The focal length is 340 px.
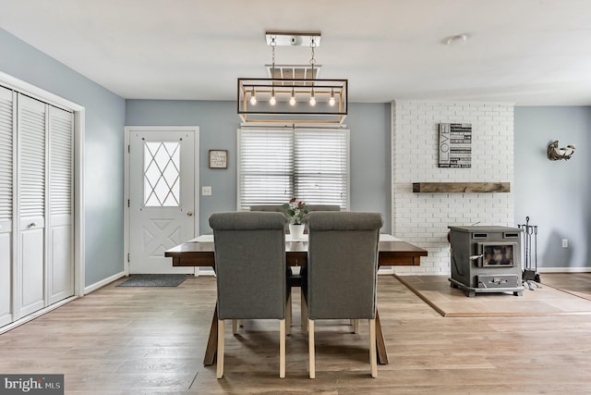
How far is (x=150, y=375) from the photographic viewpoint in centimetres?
206

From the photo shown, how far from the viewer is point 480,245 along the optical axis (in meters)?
3.66

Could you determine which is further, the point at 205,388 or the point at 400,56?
the point at 400,56

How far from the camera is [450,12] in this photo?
2.44m

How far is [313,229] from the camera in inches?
76.4

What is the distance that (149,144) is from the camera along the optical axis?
185 inches

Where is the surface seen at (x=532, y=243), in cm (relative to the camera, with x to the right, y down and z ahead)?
(339, 66, 485)

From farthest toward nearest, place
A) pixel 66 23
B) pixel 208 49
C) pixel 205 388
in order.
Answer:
pixel 208 49, pixel 66 23, pixel 205 388

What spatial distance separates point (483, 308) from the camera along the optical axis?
3238 millimetres

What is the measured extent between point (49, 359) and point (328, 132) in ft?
12.5

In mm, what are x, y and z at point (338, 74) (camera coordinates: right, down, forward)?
(467, -1337, 3686)

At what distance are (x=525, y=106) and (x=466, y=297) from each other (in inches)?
121

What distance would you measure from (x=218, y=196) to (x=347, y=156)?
1886mm

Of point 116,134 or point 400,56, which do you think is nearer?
point 400,56

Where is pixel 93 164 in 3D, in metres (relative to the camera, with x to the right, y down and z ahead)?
(-2.34, -0.39, 3.93)

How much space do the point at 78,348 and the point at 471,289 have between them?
3661 millimetres

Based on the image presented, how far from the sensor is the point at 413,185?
15.3 feet

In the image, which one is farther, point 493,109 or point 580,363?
point 493,109

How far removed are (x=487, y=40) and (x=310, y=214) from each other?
2298 millimetres

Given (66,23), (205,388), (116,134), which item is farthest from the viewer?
(116,134)

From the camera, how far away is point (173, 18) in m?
2.54

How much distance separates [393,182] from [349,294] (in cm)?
301

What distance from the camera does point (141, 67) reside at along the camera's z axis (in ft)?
11.4
